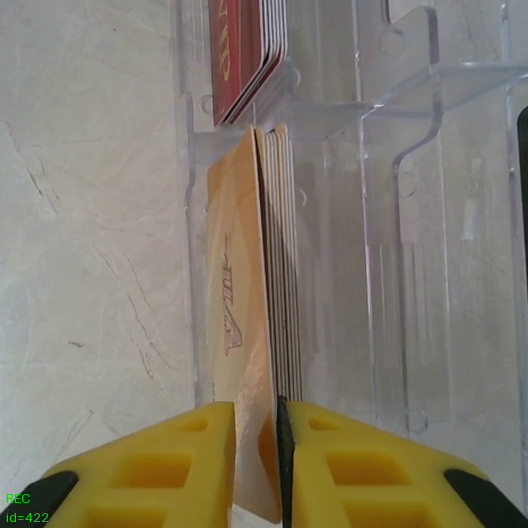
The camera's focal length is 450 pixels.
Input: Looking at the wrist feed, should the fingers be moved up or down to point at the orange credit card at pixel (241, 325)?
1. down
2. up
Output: 2.
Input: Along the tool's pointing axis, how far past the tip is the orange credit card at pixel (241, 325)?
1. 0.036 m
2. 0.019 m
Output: 2.
